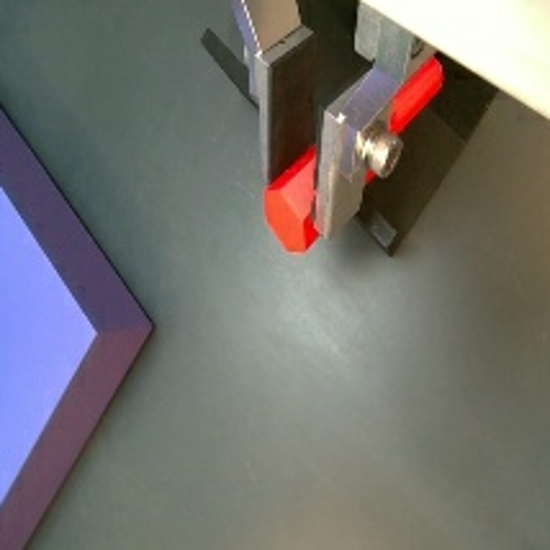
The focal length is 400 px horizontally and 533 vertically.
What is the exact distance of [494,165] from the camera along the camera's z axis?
20.1 cm

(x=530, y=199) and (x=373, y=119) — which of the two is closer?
(x=373, y=119)

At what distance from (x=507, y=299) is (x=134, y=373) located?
22.0 cm

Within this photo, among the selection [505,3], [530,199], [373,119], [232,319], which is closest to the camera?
[505,3]

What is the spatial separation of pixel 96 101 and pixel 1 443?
0.171 meters

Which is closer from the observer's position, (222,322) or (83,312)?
(83,312)

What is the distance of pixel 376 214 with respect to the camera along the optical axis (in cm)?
17.1

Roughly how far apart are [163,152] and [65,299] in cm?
9.2

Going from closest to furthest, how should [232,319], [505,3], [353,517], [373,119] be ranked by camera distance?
[505,3], [373,119], [353,517], [232,319]

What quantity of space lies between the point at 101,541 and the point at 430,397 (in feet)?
0.721

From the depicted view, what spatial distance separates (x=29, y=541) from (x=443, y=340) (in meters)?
0.293

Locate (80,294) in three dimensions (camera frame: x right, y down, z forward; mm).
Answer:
(-105, 8, 219)

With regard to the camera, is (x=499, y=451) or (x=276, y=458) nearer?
(x=499, y=451)

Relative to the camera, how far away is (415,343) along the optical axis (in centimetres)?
21.1

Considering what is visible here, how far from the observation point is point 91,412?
0.821 feet

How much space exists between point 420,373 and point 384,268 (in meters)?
0.045

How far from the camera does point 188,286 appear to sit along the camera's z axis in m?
0.252

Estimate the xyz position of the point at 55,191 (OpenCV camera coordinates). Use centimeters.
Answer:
(-15.0, -4.3, 27.5)

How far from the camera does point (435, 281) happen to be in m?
0.208

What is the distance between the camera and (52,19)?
11.54 inches

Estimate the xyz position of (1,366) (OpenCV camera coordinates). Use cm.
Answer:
(-15.3, 3.8, 22.6)

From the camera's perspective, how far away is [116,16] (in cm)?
27.6

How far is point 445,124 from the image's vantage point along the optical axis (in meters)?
0.203
